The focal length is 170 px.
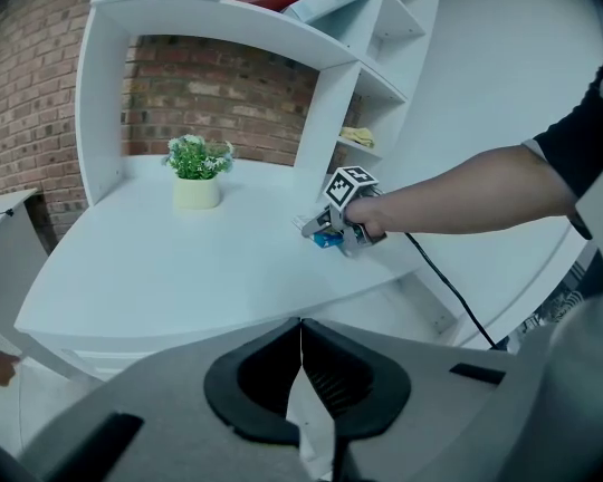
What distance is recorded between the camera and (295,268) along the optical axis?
338mm

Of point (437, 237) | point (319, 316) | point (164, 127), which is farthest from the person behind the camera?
point (437, 237)

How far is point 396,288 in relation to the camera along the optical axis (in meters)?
0.571

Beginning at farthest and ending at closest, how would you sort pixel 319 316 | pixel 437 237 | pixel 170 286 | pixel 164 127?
pixel 437 237, pixel 164 127, pixel 319 316, pixel 170 286

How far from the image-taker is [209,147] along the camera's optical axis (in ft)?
1.276

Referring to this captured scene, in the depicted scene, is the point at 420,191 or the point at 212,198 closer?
the point at 420,191

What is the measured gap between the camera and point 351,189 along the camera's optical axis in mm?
300

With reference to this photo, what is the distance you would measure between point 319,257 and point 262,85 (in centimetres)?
69.6

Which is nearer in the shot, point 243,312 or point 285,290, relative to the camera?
point 243,312

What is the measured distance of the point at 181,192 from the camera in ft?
1.200

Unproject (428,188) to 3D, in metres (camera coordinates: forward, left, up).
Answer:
(0.214, -0.191, 0.079)

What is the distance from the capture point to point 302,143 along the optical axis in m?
0.649

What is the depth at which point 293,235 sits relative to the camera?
0.428 metres

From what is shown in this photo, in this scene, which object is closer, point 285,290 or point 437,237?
point 285,290

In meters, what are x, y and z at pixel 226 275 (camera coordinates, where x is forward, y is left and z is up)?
(0.277, 0.131, -0.060)

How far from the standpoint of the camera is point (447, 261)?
68.5cm

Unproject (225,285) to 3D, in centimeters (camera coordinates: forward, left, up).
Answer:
(26.0, 12.6, -7.4)

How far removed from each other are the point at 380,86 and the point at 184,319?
0.829m

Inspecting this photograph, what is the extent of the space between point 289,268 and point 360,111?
2.771ft

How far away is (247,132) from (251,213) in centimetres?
42.1

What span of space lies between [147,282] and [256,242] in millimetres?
222

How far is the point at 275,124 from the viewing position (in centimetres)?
63.9

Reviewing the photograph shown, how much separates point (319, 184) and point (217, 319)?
0.511m
